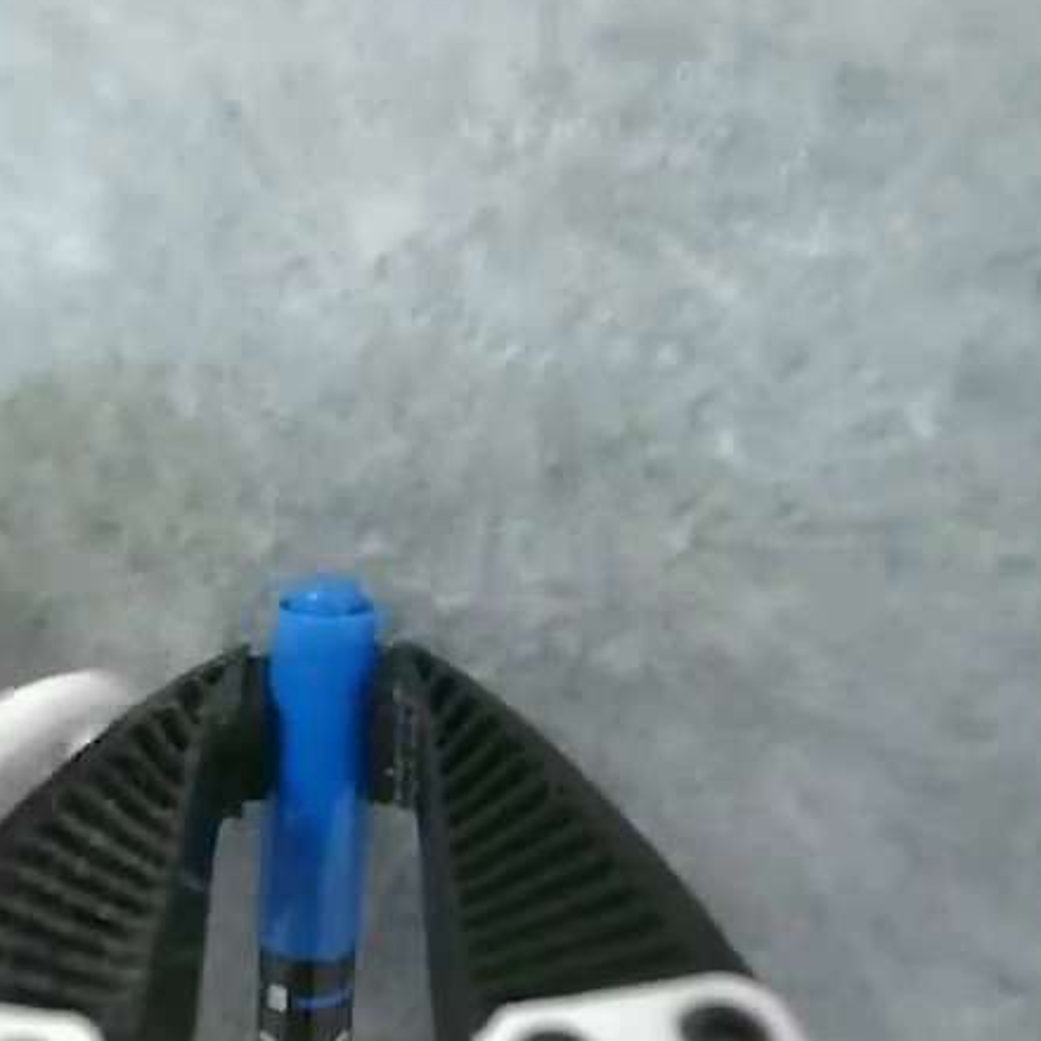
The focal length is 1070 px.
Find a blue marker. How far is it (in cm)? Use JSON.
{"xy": [322, 658], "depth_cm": 11.7}
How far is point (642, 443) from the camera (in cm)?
11.9
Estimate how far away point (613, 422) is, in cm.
11.9
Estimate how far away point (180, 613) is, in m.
0.130
